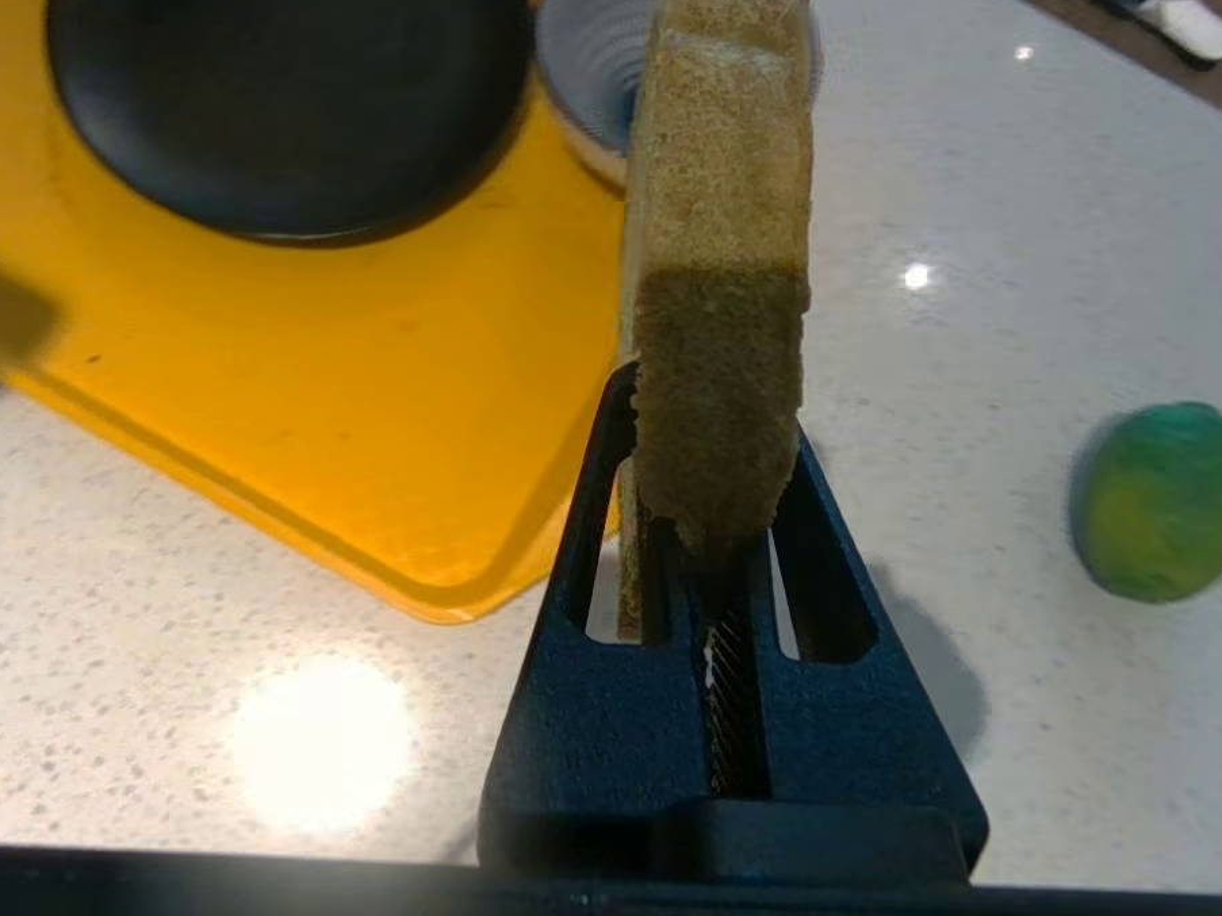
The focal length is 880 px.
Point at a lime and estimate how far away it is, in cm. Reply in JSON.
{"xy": [1164, 499], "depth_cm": 33.3}
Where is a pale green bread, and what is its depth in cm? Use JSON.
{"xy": [719, 252], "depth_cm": 7.9}
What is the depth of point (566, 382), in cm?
37.4
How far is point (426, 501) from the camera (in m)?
0.356
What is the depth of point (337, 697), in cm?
33.7
